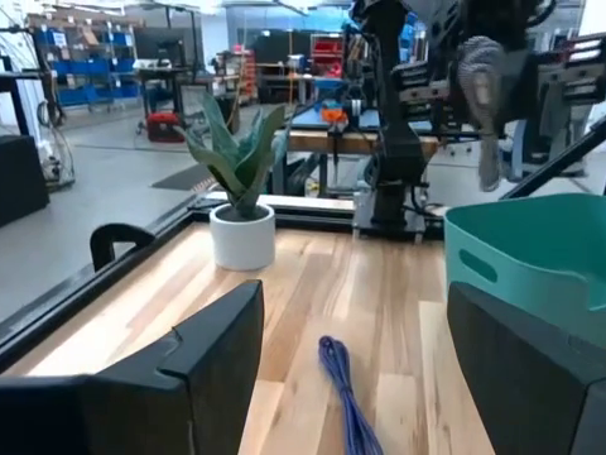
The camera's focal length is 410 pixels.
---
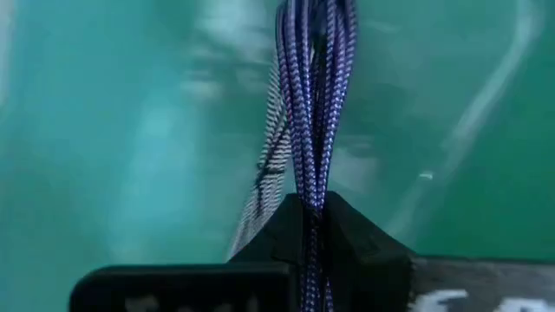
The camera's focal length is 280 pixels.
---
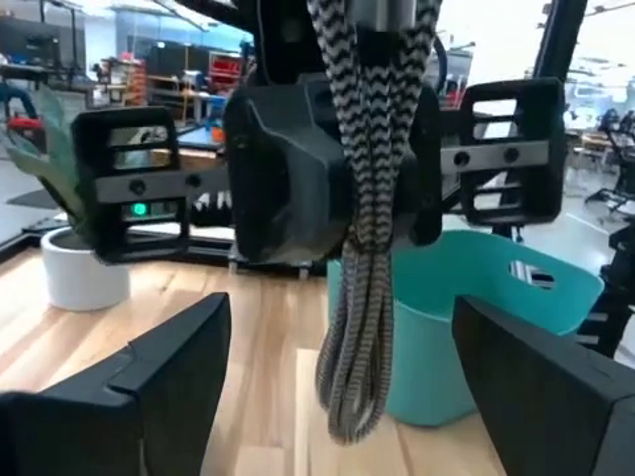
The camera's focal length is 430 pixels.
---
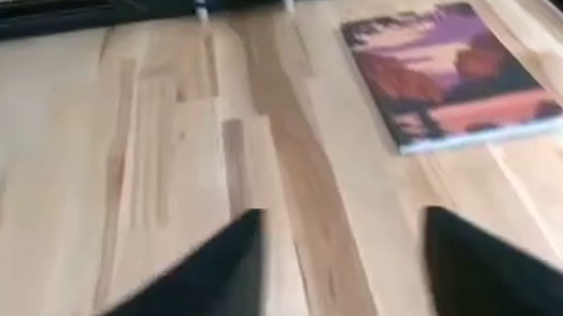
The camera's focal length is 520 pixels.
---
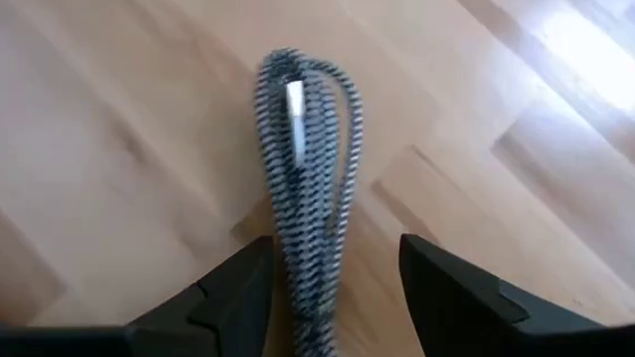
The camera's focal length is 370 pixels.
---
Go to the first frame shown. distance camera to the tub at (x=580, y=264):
54.6 cm.
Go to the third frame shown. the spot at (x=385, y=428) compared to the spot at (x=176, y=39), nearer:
The spot at (x=385, y=428).
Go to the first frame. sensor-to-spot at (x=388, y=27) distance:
58.8 cm.
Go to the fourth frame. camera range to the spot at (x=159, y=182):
43.8 cm.
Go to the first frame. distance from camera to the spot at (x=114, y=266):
60.1 cm.
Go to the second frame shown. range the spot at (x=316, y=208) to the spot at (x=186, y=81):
10.1 cm.
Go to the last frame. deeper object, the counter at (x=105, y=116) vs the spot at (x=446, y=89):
The spot at (x=446, y=89).
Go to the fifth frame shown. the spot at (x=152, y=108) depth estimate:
11.4 cm.
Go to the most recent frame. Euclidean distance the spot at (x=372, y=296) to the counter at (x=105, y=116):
9.9 cm.
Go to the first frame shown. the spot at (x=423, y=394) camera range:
37.8 cm.
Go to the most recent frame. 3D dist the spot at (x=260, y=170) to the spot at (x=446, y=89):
7.5 cm.
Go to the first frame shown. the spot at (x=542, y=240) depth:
54.2 cm.
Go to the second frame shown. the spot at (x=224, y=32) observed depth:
13.8 cm.
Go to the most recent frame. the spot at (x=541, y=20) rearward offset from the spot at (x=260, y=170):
3.8 cm.
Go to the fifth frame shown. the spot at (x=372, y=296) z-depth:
11.2 cm.
